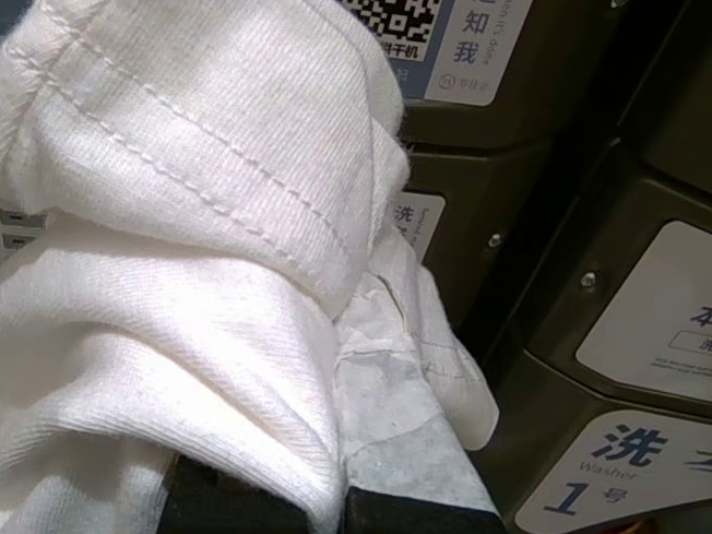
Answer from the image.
### pixel (603, 155) further than 17 cm from cam
1. No 2. Yes
2

### what is distance between pixel (674, 293) and pixel (696, 104)
1. 9.8 cm 2. 13.7 cm 3. 7.0 cm
1

### Next, the distance between pixel (668, 363) and pixel (677, 24).
1. 17.7 cm 2. 9.7 cm 3. 32.6 cm 4. 5.3 cm
1

### How long would a straight line from pixel (518, 155) to pixel (603, 155) be?
1. 5.6 cm 2. 8.6 cm
1

### between pixel (674, 293) and pixel (439, 78) which is further from camera
1. pixel (439, 78) 2. pixel (674, 293)
2

### Farther one, pixel (677, 24) or pixel (668, 363)?
1. pixel (668, 363) 2. pixel (677, 24)
1

### Can you tell if pixel (518, 155) is more than 63 cm away from the camera?
1. No 2. Yes
1

### is pixel (696, 104) further away than 20 cm from cam
1. No 2. Yes
2

